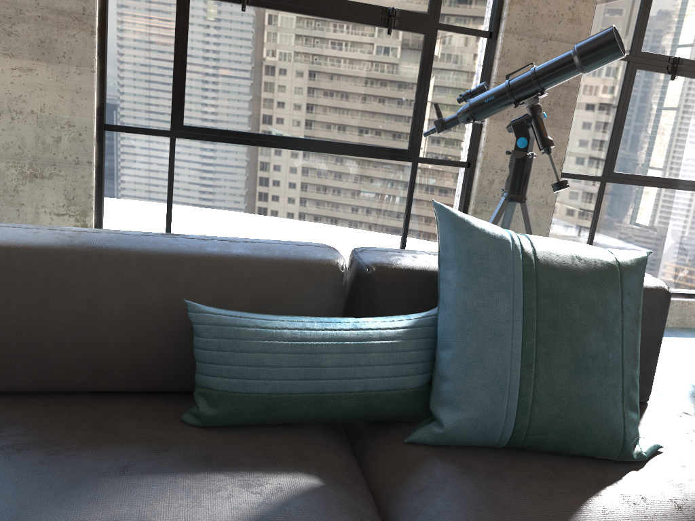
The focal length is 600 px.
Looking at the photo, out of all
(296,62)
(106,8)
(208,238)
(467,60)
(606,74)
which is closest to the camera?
(208,238)

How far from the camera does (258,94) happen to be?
8.90 ft

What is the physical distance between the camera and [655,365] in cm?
154

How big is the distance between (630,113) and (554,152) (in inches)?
20.3

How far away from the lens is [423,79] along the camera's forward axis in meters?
2.86

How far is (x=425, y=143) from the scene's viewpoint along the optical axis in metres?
2.96

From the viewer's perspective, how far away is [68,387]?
1.24 metres

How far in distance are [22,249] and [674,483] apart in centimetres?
134

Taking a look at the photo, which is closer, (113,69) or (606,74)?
(113,69)

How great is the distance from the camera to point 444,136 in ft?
9.76

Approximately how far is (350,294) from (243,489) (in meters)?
0.56

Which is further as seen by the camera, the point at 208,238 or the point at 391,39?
the point at 391,39

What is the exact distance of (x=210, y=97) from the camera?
2668mm

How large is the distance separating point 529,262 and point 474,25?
198 cm

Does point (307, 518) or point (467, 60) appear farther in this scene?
point (467, 60)

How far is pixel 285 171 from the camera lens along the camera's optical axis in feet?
9.30

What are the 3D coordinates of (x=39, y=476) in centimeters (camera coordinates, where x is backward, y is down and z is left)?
(-96, 34, 49)

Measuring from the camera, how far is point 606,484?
1.12m

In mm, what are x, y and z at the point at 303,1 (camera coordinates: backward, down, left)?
(-2646, -1138, 195)

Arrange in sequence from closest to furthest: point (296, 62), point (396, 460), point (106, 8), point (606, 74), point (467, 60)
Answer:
1. point (396, 460)
2. point (106, 8)
3. point (296, 62)
4. point (467, 60)
5. point (606, 74)

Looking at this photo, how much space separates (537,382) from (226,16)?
83.6 inches

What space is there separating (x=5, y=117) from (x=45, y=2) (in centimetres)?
48

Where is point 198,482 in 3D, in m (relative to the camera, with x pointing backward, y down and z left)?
(-0.99, 0.36, 0.24)
